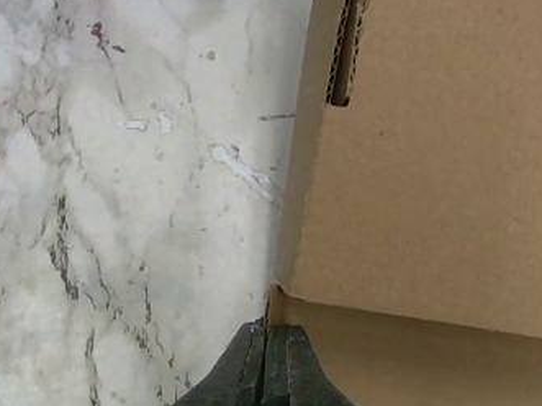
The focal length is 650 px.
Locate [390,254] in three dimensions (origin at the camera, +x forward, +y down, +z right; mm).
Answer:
(127, 10, 24)

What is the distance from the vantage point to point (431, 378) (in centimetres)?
15.3

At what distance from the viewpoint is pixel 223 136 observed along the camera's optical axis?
0.193 metres

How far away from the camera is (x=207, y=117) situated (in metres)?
0.195

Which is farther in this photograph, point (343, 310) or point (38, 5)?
point (38, 5)

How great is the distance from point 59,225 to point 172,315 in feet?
0.132

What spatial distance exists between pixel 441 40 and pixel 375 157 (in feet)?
0.088

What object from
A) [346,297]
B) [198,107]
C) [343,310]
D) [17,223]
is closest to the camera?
[346,297]

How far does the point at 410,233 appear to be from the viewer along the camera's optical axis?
12.7 centimetres

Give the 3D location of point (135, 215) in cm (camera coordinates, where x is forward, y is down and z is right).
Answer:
(18.0, 0.4, -3.7)

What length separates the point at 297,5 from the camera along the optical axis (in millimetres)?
217

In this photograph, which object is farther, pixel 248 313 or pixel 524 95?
pixel 248 313

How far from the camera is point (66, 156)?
186 mm

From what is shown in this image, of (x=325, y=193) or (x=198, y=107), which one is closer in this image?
(x=325, y=193)

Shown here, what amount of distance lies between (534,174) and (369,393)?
6.7 cm

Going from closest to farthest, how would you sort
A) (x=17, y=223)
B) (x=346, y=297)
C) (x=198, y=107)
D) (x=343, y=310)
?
(x=346, y=297) < (x=343, y=310) < (x=17, y=223) < (x=198, y=107)

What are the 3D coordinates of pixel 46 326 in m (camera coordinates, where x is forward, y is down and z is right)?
(0.165, 0.032, -0.057)

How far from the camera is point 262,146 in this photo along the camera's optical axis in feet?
0.630

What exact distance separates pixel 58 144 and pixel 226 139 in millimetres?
48

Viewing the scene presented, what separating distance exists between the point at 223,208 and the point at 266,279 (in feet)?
0.079

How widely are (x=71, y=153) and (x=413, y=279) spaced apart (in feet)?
0.355

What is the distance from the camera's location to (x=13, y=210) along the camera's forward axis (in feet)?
0.584

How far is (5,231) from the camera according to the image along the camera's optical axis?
6.90 inches
